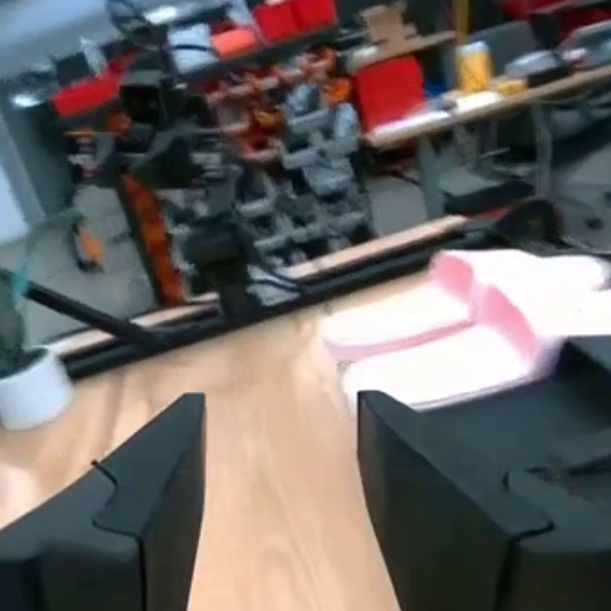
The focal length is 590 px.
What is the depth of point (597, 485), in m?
0.30
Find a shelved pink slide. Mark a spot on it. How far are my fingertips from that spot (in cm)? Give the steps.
Where the fingertips would meet: pixel (278, 416), depth ~ 10.9 cm
Shelved pink slide: pixel (431, 311), depth ~ 52.8 cm
Ahead = object depth - fingertip depth = 52.8 - 10.9 = 41.9 cm
Right of the fingertips ~ 17.8 cm
Down from the fingertips ~ -2.3 cm
Distance = sqrt(ahead**2 + right**2 + down**2) = sqrt(41.9**2 + 17.8**2 + (-2.3)**2) = 45.6 cm
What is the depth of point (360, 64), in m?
2.98
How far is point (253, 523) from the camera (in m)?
0.46
